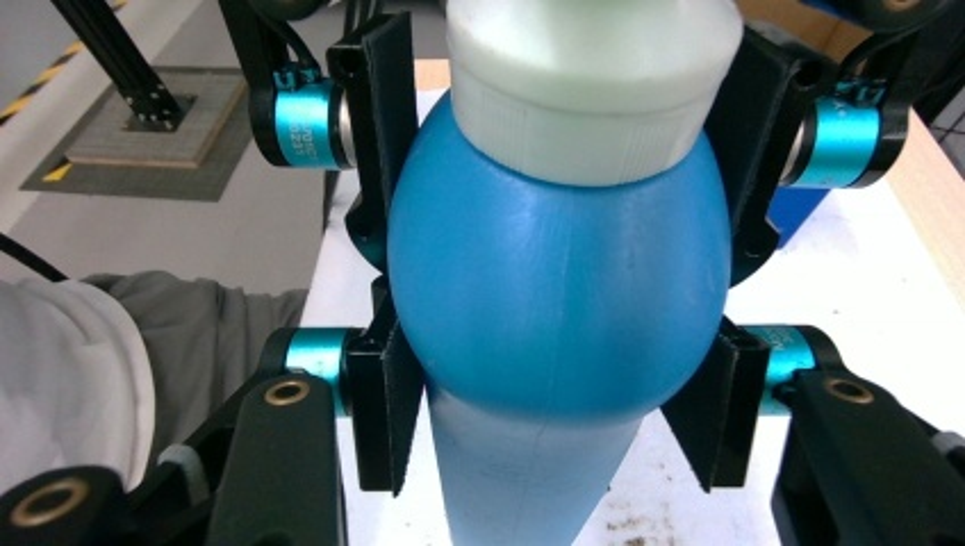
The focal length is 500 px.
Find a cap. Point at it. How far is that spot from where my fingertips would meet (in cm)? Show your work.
Where the fingertips would meet: pixel (521, 301), depth: about 11.2 cm
Cap: pixel (592, 94), depth: about 4.3 cm
Forward = object depth - fingertip depth = 4.3 - 11.2 = -6.9 cm
Right of the fingertips: about 0.1 cm
Down from the fingertips: about -2.2 cm
Total distance = sqrt(forward^2 + right^2 + down^2) = sqrt((-6.9)^2 + 0.1^2 + (-2.2)^2) = 7.2 cm
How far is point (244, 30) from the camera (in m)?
0.084
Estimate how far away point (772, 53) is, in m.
0.063
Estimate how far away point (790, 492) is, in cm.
6.8
